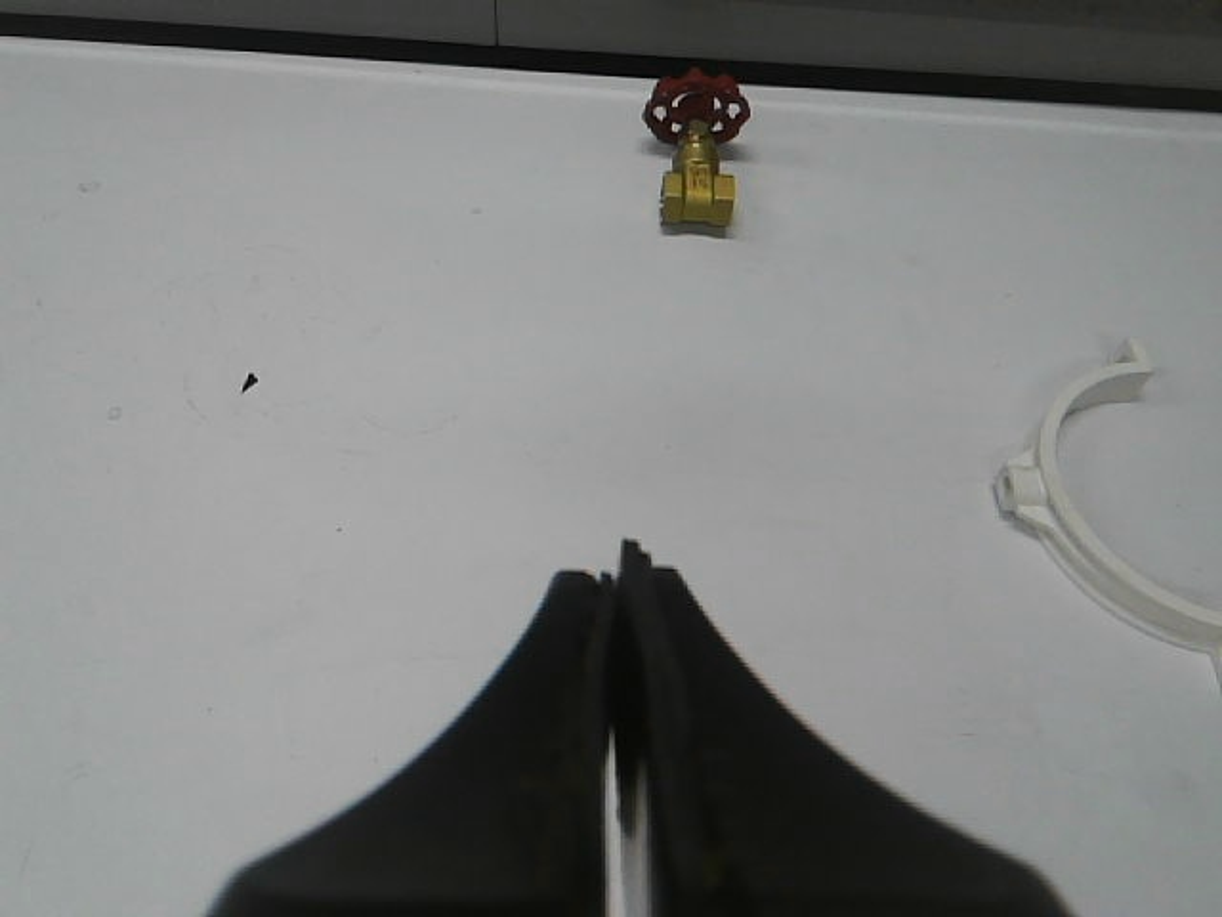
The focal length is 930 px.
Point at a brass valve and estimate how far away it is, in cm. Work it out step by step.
Position in the image: (697, 113)
Opposite edges: (689, 220), (699, 71)
Size in the image = sqrt((699 - 689)^2 + (220 - 71)^2) = 149 px
True size: about 7.5 cm
Distance from the camera = focal length * true size / size in the image = 930 * 7.5 / 149 = 46.8 cm
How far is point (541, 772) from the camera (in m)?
0.074
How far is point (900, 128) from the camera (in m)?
0.522
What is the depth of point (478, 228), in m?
0.455
